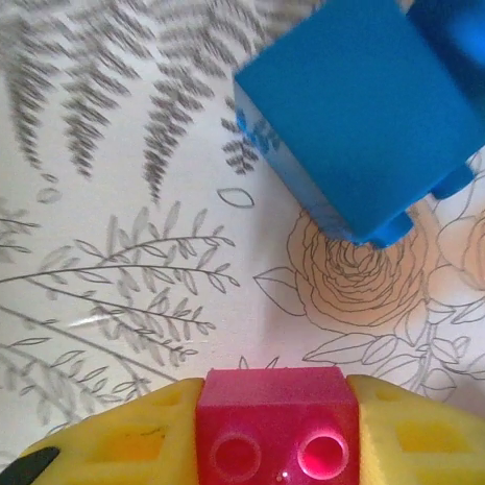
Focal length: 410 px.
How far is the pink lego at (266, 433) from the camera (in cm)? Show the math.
True span ≈ 3.0 cm
Edges: (196, 433), (358, 433)
Apparent span = 358 - 196 = 162 px
Distance from the camera = focal length × true span / apparent span = 410 × 3.0 / 162 = 7.6 cm
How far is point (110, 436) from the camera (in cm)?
7.2
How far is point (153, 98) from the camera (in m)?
0.10
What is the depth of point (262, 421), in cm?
7.5
